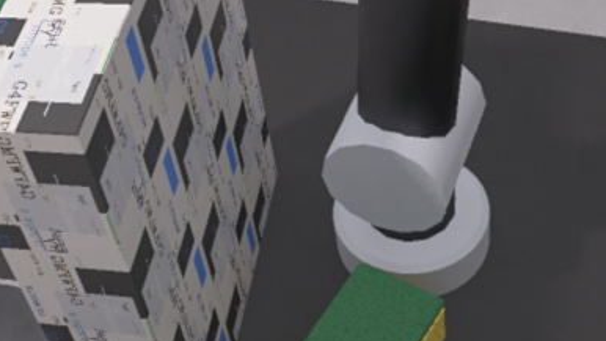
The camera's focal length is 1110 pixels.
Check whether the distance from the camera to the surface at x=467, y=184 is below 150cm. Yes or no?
Yes

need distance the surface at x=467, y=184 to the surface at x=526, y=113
~10.7cm

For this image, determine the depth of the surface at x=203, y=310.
~60.6cm

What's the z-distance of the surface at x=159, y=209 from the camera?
~52.1cm

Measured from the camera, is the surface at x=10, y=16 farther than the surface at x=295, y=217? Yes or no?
No

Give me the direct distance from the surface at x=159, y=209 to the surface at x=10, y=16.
~11.5cm

